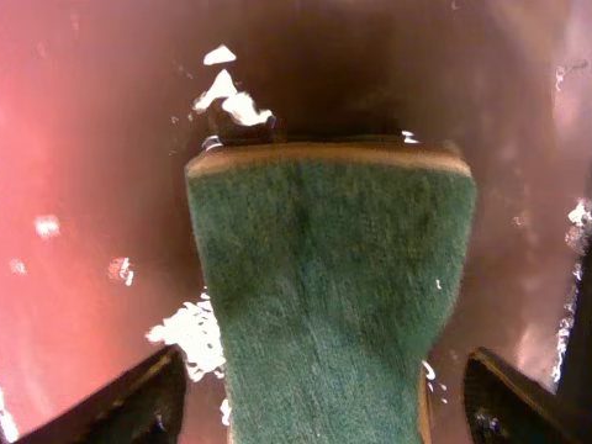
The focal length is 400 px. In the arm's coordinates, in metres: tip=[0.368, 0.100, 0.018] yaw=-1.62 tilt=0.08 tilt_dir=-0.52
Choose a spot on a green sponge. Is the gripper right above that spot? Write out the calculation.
Green sponge: at (331, 226)
Spot straight below the gripper: (322, 367)
Offset right in the picture ≈ 0.002 m
Offset up in the picture ≈ 0.036 m
Picture right, in the arm's axes = (cos(yaw), sin(yaw)) = (cos(-1.62), sin(-1.62)) = (-0.049, -0.999)
Picture up, in the arm's axes = (-sin(yaw), cos(yaw)) = (0.999, -0.049)
Move = offset right × picture right + offset up × picture up = 0.002 × (-0.049, -0.999) + 0.036 × (0.999, -0.049) = (0.036, -0.004) m
Goal = tip + move = (0.368, 0.100) + (0.036, -0.004) = (0.404, 0.096) m
Distance to move = √(0.036² + (-0.004)²) = 0.036 m
Lined up (within 0.02 m)? 0.036 ≥ 0.02, so no
